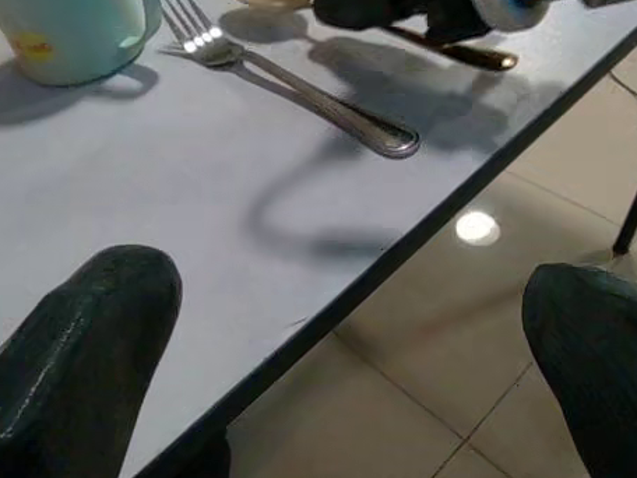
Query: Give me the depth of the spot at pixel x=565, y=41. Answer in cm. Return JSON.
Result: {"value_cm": 30.4}
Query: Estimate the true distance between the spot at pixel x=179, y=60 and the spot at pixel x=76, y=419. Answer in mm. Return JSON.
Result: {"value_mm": 296}
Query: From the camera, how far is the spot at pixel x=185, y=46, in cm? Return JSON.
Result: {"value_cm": 33.2}
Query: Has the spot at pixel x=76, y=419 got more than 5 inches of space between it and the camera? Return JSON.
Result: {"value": false}
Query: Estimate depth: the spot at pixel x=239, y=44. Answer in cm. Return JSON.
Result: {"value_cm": 33.3}
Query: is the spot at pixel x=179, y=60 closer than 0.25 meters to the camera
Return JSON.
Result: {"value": false}
